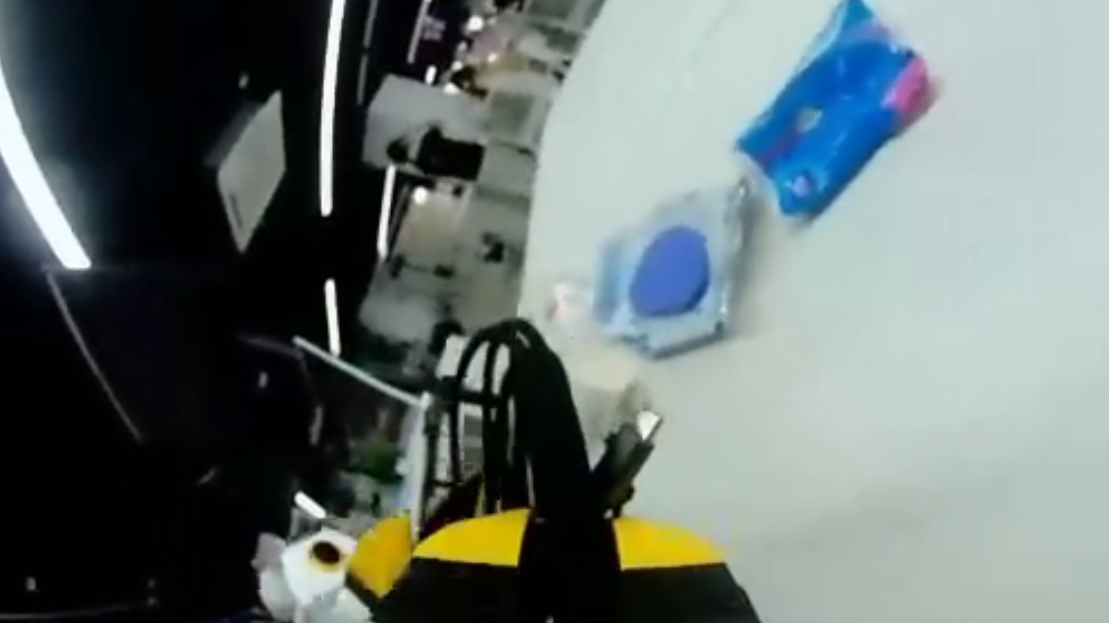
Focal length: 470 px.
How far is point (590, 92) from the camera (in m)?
0.85
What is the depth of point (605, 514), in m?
0.10
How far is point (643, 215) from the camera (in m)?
0.48
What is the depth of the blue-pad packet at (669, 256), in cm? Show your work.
Physical span ≈ 13.4 cm
Edges: (650, 356), (681, 198)
Apparent span = sqrt((681 - 650)^2 + (356 - 198)^2) = 161 px
Depth = focal length * physical span / apparent span = 470 * 13.4 / 161 = 39.1 cm
